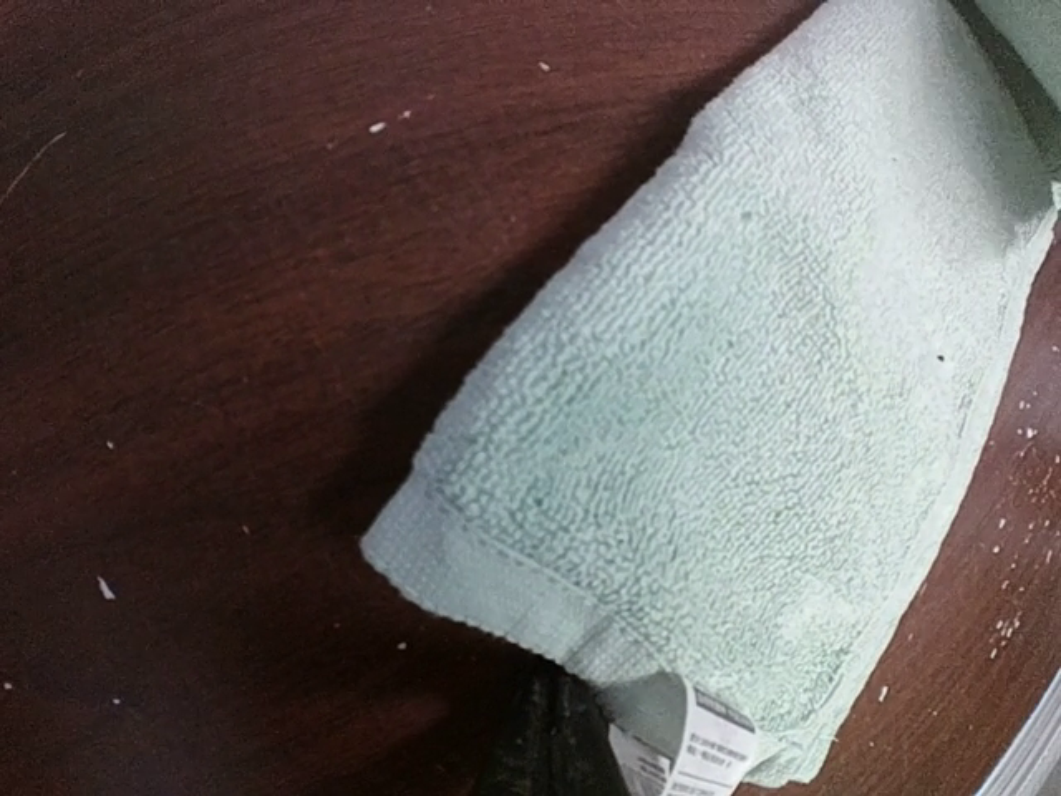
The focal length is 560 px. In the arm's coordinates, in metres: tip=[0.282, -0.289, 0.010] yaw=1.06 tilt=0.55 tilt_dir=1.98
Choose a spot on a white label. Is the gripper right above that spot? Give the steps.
White label: at (717, 755)
Spot straight below the gripper: (545, 696)
Gap right in the image ≈ 0.024 m
Gap up in the image ≈ -0.007 m
Image right, in the arm's axes = (cos(yaw), sin(yaw)) = (cos(1.06), sin(1.06)) = (0.489, 0.872)
Image up, in the arm's axes = (-sin(yaw), cos(yaw)) = (-0.872, 0.489)
Move = gap right × image right + gap up × image up = 0.024 × (0.489, 0.872) + (-0.007) × (-0.872, 0.489) = (0.018, 0.018) m
New position = tip + move = (0.282, -0.289) + (0.018, 0.018) = (0.300, -0.271) m
Length of the move = √(0.018² + 0.018²) = 0.025 m
Lined up (within 0.02 m)? 0.025 ≥ 0.02, so no
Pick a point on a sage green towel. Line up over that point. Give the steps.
Sage green towel: at (698, 473)
Spot straight below the gripper: (545, 696)
Gap right in the image ≈ 0.024 m
Gap up in the image ≈ 0.042 m
Image right, in the arm's axes = (cos(yaw), sin(yaw)) = (cos(1.06), sin(1.06)) = (0.489, 0.872)
Image up, in the arm's axes = (-sin(yaw), cos(yaw)) = (-0.872, 0.489)
Move = gap right × image right + gap up × image up = 0.024 × (0.489, 0.872) + 0.042 × (-0.872, 0.489) = (-0.025, 0.041) m
New position = tip + move = (0.282, -0.289) + (-0.025, 0.041) = (0.257, -0.248) m
Length of the move = √((-0.025)² + 0.041²) = 0.048 m
Lined up already (within 0.02 m)? 0.048 ≥ 0.02, so no
